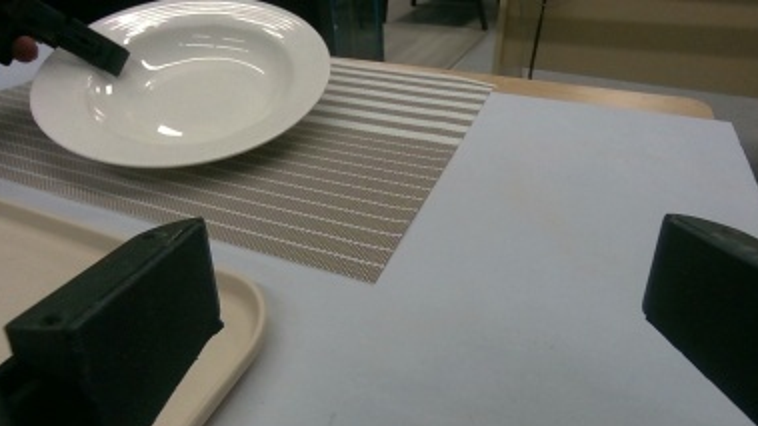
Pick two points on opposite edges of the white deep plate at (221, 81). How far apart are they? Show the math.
Real size ~ 21.2 cm
Edges: (33, 84), (325, 84)
Size in pixels = 325 - 33 = 292 px
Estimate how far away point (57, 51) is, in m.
0.337
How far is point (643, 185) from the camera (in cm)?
27.9
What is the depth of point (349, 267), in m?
0.227
